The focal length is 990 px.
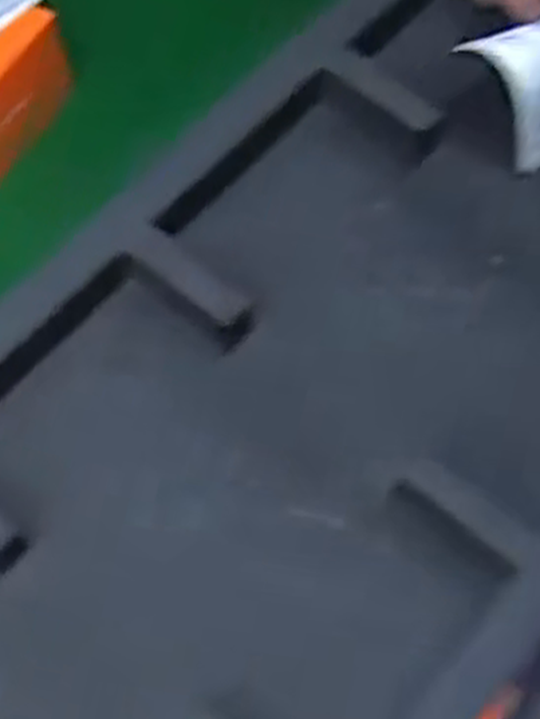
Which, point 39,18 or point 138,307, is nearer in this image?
point 138,307

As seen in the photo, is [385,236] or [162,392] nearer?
[162,392]

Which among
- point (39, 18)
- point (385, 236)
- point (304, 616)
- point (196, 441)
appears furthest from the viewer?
point (39, 18)

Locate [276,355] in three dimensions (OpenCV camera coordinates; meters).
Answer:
(0.002, -0.001, 0.373)

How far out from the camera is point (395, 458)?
0.352m

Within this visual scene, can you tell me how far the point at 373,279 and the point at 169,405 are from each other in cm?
9.5

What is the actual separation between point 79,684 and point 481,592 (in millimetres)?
135

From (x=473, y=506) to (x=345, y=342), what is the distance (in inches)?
3.20

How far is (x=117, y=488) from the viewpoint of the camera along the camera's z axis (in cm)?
34.6

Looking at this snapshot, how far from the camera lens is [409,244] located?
401mm

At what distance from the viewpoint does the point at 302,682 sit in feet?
1.022

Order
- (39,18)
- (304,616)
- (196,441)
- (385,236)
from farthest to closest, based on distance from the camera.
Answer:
(39,18) > (385,236) > (196,441) > (304,616)

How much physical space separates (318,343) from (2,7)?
0.290 m

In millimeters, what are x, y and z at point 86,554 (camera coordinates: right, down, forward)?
(-63, 67, 332)

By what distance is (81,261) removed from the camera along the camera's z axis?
0.367 meters

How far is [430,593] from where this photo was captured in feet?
1.051

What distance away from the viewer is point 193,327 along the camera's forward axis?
0.371m

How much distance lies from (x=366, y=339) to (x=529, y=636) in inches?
4.97

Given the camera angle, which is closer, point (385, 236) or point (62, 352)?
point (62, 352)

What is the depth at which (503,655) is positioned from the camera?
1.025ft

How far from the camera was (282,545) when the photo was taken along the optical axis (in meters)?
0.340

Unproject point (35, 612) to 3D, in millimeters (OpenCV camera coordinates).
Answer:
(-79, 85, 321)

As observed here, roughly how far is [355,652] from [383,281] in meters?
0.148
